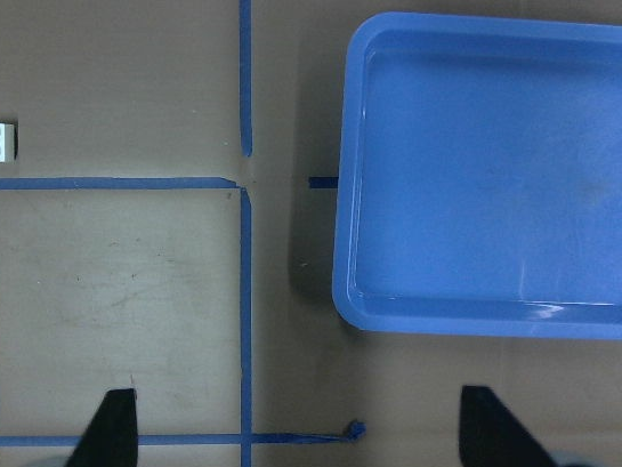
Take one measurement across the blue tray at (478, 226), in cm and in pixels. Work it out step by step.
Real size ≈ 26.5 cm
Edges: (476, 333), (490, 19)
Size in pixels = √((490 - 476)² + (333 - 19)²) = 314 px
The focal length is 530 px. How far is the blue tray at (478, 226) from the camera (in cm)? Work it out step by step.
Distance = focal length × real size / size in pixels = 530 × 26.5 / 314 = 44.7 cm
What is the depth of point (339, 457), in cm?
50.0
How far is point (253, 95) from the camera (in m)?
0.463
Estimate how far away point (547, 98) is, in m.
0.465
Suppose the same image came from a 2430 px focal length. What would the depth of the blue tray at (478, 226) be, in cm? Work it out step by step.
Distance = focal length × real size / size in pixels = 2430 × 26.5 / 314 = 205.1 cm
